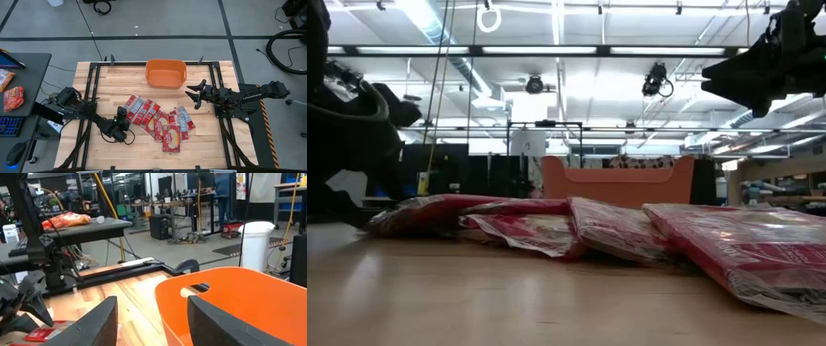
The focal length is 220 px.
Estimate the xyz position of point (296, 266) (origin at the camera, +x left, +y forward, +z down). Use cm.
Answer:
(-130.4, 214.4, 6.9)

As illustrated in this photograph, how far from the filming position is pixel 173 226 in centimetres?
472.4

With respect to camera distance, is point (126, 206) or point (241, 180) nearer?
point (241, 180)

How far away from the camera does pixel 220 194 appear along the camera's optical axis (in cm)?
443.1

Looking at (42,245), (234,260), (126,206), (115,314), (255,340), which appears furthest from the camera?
(126,206)

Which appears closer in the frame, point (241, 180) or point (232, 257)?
point (232, 257)

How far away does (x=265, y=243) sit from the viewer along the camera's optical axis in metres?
2.571

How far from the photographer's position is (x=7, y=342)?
0.444 m

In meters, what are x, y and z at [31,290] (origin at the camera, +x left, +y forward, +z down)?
(0.248, 0.431, 0.063)

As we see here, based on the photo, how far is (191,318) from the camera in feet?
0.329

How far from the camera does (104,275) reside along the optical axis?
774 millimetres

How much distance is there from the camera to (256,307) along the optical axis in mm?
401

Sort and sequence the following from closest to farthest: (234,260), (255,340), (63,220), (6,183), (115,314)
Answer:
(255,340) → (115,314) → (6,183) → (63,220) → (234,260)

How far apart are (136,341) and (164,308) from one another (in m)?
0.090

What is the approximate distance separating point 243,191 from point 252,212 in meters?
0.825

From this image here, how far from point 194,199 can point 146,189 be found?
154.7cm

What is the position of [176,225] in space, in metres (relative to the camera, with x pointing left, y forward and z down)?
(-0.494, 4.993, -0.732)

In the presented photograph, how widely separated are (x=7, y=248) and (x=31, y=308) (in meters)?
0.850

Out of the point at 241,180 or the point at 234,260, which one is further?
the point at 241,180

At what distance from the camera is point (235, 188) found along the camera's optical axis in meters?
4.429

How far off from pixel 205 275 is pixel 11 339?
43.3 cm

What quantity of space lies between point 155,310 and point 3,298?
331 mm

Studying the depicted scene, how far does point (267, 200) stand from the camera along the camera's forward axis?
481.0 cm
